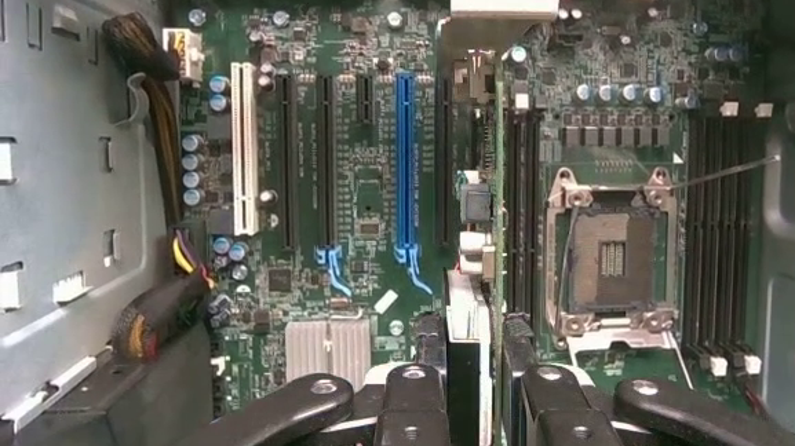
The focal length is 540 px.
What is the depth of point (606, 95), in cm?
29.3
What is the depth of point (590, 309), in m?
0.303
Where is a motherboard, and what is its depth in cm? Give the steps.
Pixel: (345, 153)
Opposite edges: (184, 205), (686, 171)
Apparent size = √((686 - 184)² + (205 - 171)²) = 503 px
True size ≈ 27.2 cm
Distance = focal length × true size / apparent size = 540 × 27.2 / 503 = 29.2 cm
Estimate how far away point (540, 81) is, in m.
0.295
